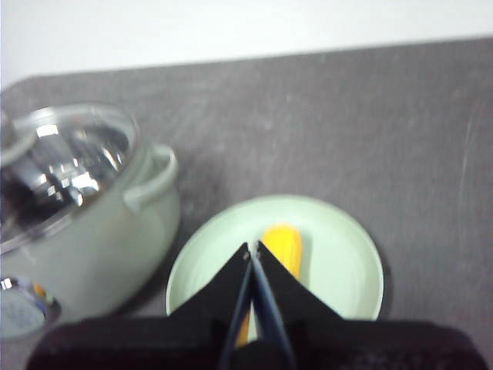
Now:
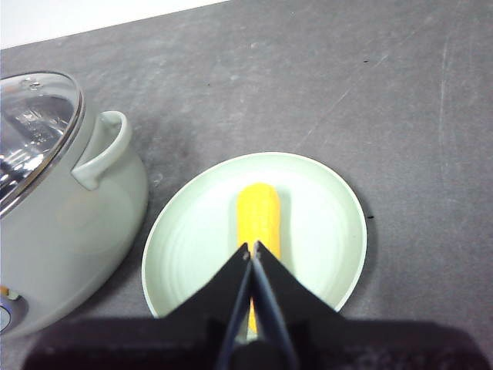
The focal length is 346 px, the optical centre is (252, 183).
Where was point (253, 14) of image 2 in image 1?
[291, 71]
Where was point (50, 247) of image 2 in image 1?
[92, 258]
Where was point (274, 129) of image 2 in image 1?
[302, 177]
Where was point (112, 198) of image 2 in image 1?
[151, 221]
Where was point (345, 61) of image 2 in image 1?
[373, 122]
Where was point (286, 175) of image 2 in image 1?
[310, 220]
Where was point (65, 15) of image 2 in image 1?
[121, 52]
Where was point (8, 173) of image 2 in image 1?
[56, 186]
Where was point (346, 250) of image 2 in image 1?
[362, 298]
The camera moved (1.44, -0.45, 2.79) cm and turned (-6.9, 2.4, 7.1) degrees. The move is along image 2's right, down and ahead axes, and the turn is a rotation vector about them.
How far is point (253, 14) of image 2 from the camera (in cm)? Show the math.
In image 1: (291, 71)
Lens distortion: small
Corrected for the turn = (291, 71) rotated by (6.9, -2.4, -7.1) degrees = (261, 20)
Disparity in x = 261 - 253 = 8 px, too small to triangulate
Estimated depth: about 65.2 cm
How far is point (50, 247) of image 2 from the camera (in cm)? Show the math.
In image 1: (92, 258)
Lens distortion: small
Corrected for the turn = (92, 258) rotated by (6.9, -2.4, -7.1) degrees = (86, 236)
Disparity in x = 86 - 50 = 36 px
Pixels from centre = 86 - 252 = -166 px
Depth = (focal length * move right - pixels from centre * move ahead) / disparity = (346 * 1.44 - (-166) * 2.79) / 36 = (498.24 - (-463.14)) / 36 = 961.38 / 36 = 26.7 cm
